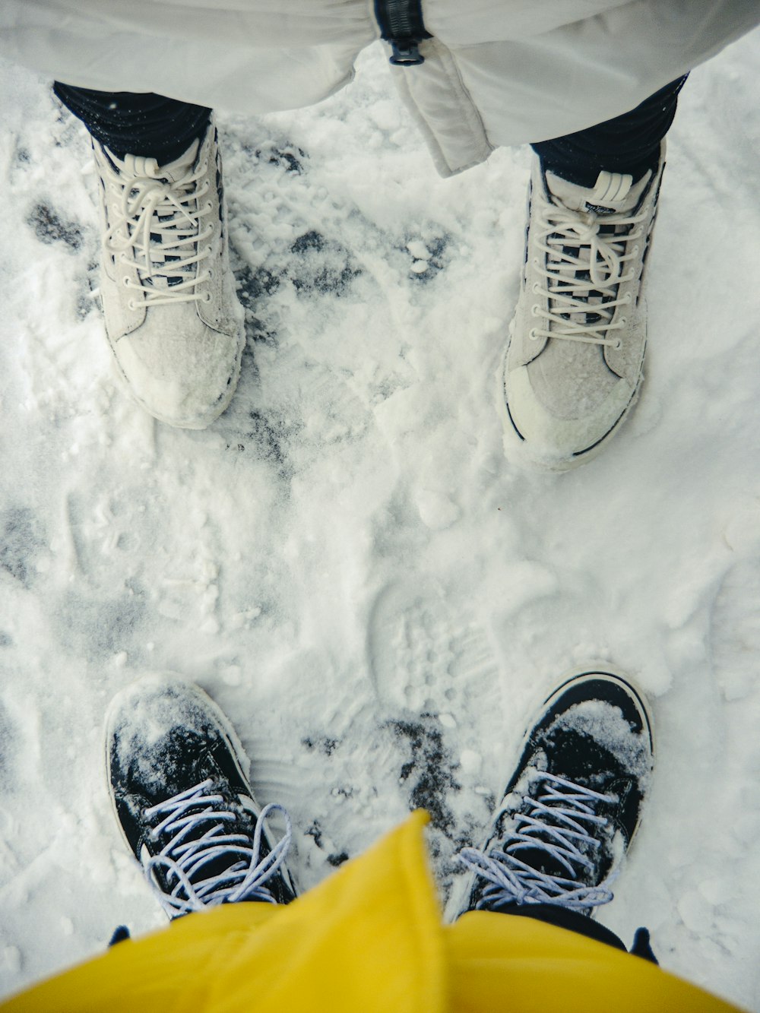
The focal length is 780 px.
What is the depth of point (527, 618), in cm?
60.5
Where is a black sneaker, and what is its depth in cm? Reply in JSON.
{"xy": [191, 800], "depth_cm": 58.9}
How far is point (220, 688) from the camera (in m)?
0.608
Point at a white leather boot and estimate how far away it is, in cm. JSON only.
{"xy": [169, 283], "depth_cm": 59.3}
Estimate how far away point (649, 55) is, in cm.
37.8
